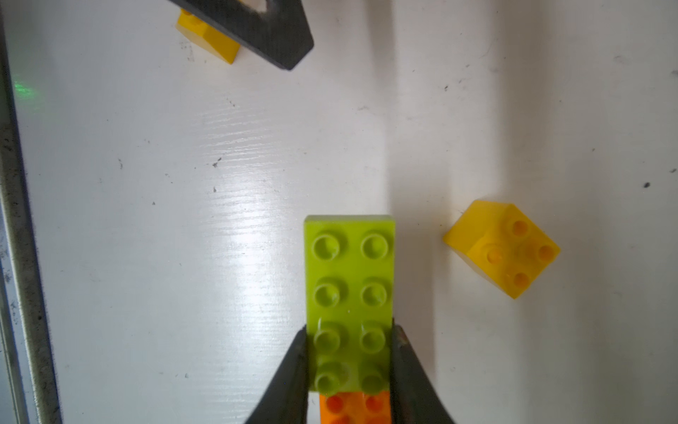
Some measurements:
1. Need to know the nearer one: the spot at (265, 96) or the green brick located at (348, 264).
It looks like the green brick located at (348, 264) is nearer.
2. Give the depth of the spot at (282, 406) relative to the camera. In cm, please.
It's roughly 6.3 centimetres from the lens.
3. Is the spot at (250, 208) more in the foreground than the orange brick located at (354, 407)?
No
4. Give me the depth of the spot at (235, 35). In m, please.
Roughly 0.076 metres.
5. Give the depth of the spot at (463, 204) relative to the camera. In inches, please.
The depth is 6.0 inches.
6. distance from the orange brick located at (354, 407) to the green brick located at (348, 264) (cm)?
Straight line: 5.2 centimetres.
